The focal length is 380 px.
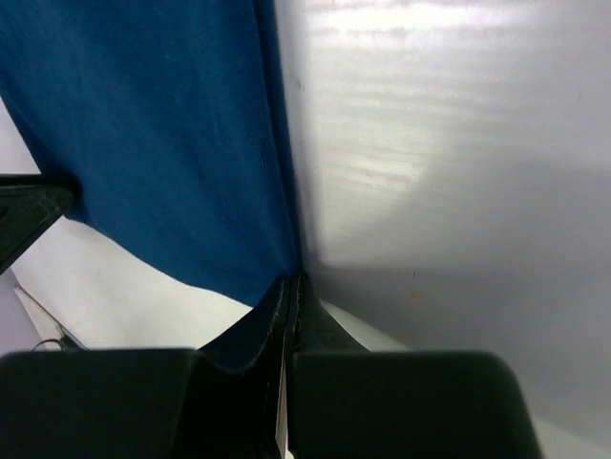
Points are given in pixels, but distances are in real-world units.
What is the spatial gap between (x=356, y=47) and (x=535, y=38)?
0.039m

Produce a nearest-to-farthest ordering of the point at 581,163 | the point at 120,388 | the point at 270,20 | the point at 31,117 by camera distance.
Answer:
the point at 120,388 → the point at 581,163 → the point at 270,20 → the point at 31,117

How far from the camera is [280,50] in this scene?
0.354 feet

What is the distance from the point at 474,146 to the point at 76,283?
41.7 cm

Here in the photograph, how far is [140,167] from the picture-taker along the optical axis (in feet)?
0.609

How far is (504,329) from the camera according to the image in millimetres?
104

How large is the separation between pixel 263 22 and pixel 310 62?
1.9 centimetres

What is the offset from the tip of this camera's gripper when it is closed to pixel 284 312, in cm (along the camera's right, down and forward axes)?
(-0.1, 0.2, -4.7)

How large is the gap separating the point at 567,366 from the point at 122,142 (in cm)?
19.9

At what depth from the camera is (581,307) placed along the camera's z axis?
8.8 centimetres

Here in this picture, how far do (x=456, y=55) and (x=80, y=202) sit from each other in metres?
0.258

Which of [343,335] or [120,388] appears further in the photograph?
[343,335]

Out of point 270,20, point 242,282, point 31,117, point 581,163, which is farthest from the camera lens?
point 31,117

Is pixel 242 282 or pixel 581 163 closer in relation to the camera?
pixel 581 163

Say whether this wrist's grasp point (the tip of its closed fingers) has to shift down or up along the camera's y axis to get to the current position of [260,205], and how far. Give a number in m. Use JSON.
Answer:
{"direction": "up", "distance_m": 0.029}

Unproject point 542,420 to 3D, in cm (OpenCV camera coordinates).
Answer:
(6.9, 5.5, 10.9)

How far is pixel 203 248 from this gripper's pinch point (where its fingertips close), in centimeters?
5.7

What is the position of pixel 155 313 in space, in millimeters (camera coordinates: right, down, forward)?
(-113, 60, 279)

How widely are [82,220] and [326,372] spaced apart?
0.952 ft

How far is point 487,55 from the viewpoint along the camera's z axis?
0.254 feet

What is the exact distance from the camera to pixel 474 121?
85mm

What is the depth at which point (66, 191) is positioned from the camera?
23.6 cm

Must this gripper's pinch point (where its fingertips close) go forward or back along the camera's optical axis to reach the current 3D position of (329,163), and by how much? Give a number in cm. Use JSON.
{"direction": "back", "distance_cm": 3.4}

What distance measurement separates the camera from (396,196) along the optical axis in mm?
106

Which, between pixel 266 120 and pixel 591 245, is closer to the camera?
pixel 591 245

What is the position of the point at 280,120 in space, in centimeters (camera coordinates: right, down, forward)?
(-0.9, -3.5, 12.0)

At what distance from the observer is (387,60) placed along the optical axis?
0.297ft
